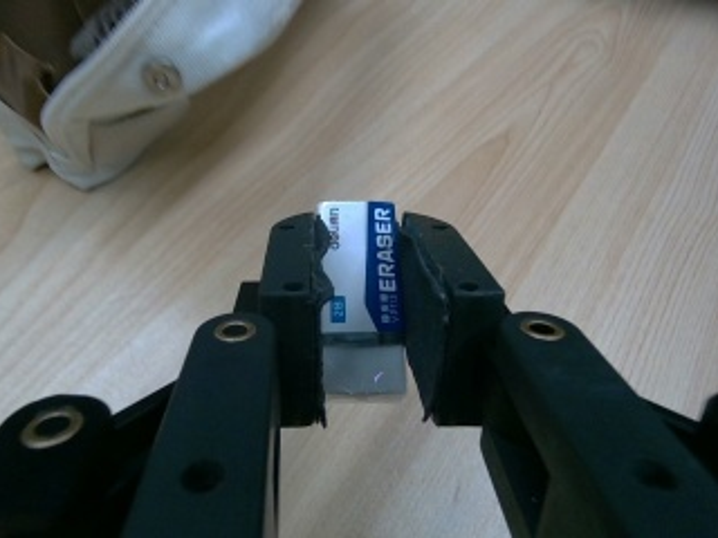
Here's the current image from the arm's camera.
farther target (the wooden table at (x=577, y=144), the white eraser at (x=364, y=274)) = the wooden table
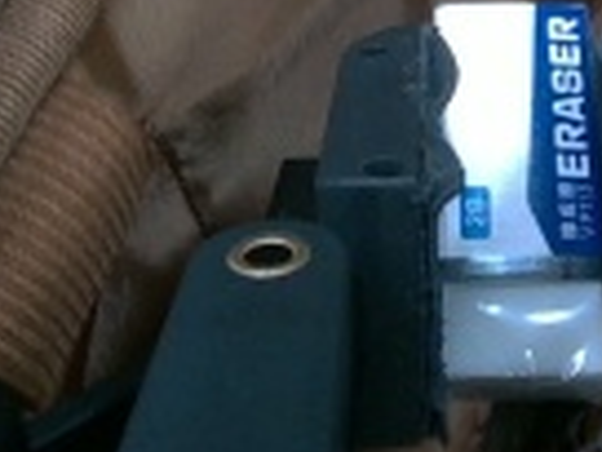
farther target (the white eraser at (x=520, y=179), the spot at (x=285, y=250)) = the white eraser at (x=520, y=179)
